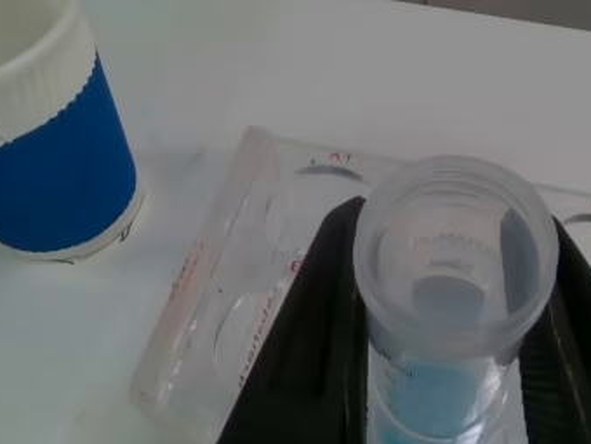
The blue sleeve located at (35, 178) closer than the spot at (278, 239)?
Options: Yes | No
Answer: Yes
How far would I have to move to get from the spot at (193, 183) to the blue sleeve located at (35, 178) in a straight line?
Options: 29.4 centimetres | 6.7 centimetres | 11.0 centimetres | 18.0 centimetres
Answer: 6.7 centimetres
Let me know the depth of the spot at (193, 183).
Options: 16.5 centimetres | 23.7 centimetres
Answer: 23.7 centimetres
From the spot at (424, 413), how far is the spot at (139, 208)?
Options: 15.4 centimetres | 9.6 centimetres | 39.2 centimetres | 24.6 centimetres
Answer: 15.4 centimetres
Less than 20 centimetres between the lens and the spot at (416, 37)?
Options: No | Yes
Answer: No
